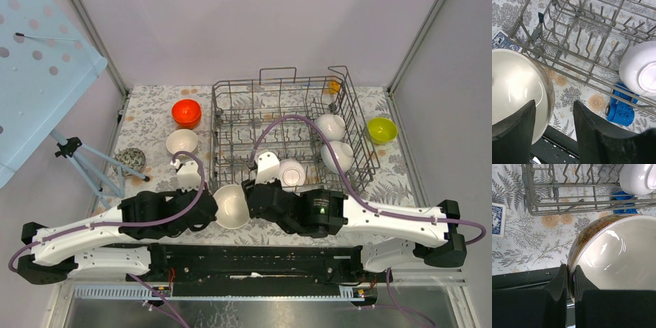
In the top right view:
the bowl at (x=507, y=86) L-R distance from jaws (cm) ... left: 6.8
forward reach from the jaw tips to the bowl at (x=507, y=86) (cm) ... 5.4
